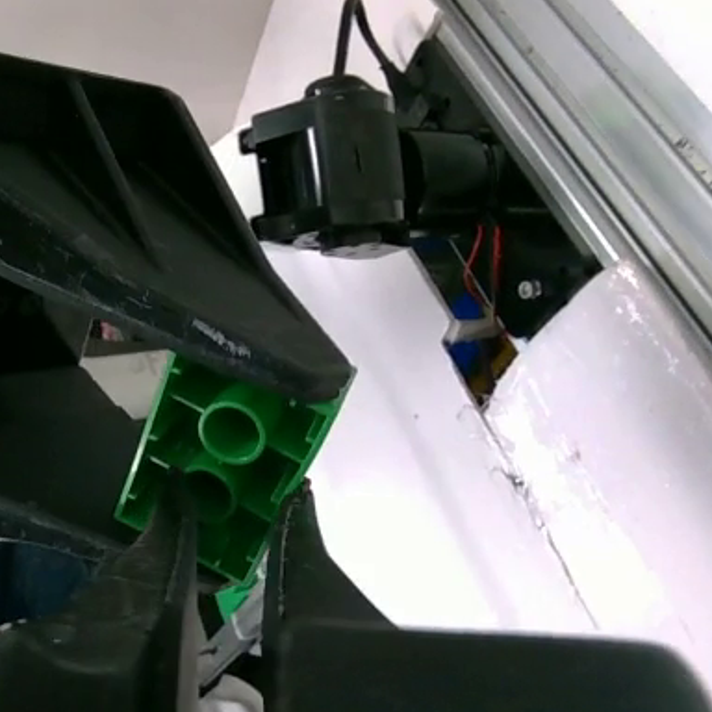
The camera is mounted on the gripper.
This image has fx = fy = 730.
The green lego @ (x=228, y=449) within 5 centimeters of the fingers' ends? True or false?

true

